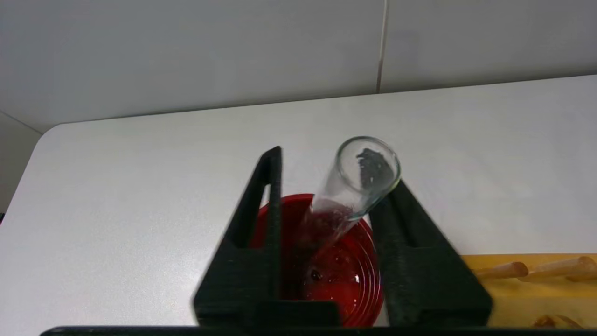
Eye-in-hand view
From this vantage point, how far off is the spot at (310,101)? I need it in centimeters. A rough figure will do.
31 centimeters
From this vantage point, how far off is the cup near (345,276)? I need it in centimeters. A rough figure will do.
22 centimeters
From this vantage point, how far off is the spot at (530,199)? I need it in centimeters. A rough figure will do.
23 centimeters
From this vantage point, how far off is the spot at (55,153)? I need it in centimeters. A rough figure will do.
34 centimeters
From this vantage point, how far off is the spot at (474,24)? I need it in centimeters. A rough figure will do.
23 centimeters
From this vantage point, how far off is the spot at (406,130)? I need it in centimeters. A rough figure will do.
27 centimeters
